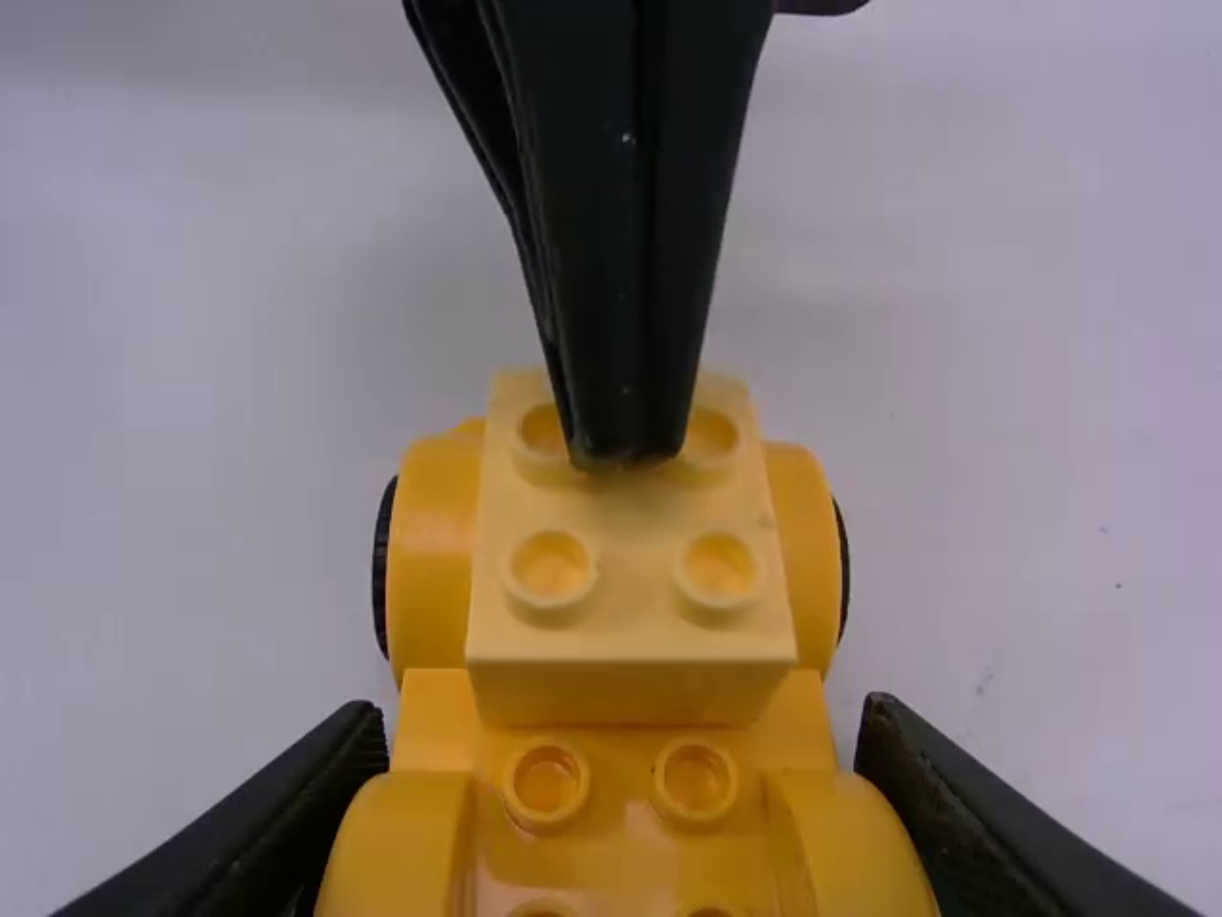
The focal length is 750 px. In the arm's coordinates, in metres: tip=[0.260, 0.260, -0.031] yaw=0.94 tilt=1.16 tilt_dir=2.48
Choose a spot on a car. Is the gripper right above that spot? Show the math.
Car: at (436, 553)
Where the gripper would land: (618, 742)
Gap right in the image ≈ -0.023 m
Gap up in the image ≈ 0.014 m
Image right, in the arm's axes = (cos(yaw), sin(yaw)) = (cos(0.94), sin(0.94)) = (0.590, 0.808)
Image up, in the arm's axes = (-sin(yaw), cos(yaw)) = (-0.808, 0.590)
Move = gap right × image right + gap up × image up = -0.023 × (0.590, 0.808) + 0.014 × (-0.808, 0.590) = (-0.025, -0.010) m
Goal = tip + move = (0.260, 0.260) + (-0.025, -0.010) = (0.235, 0.250) m
Distance to move = √((-0.025)² + (-0.010)²) = 0.027 m
Lined up (within 0.02 m)? 0.027 ≥ 0.02, so no
